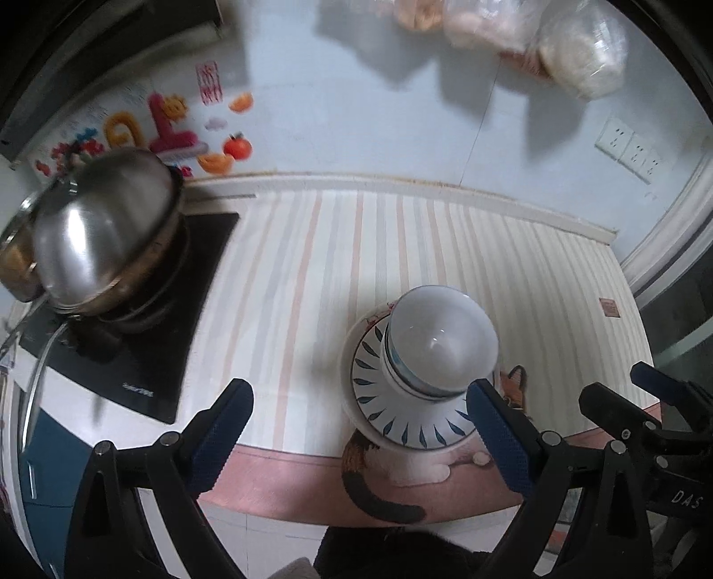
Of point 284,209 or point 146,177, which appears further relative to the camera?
point 284,209

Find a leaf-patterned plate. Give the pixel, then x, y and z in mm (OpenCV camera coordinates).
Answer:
(401, 428), at (49, 143, 285)

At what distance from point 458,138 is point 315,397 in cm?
47.2

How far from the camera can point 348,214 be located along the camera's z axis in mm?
487

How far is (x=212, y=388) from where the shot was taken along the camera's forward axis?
31.8cm

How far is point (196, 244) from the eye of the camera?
1.421 feet

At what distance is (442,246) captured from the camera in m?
0.463

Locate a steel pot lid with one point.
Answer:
(103, 250)

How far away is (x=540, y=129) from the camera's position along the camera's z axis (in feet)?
1.109

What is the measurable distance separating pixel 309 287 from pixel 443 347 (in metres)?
0.214

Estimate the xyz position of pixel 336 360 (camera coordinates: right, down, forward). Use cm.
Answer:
(-2.8, 7.6, 35.2)

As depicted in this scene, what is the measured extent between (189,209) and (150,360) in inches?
13.37

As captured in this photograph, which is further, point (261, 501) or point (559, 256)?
point (559, 256)

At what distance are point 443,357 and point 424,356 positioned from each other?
0.069ft

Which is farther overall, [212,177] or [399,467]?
[212,177]

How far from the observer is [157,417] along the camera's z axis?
282mm

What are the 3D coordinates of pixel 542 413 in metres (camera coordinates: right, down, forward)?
(0.279, 0.169, 0.318)

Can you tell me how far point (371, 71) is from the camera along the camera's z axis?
0.989ft

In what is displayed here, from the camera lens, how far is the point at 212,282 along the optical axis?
1.314 ft

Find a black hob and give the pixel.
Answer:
[134, 356]
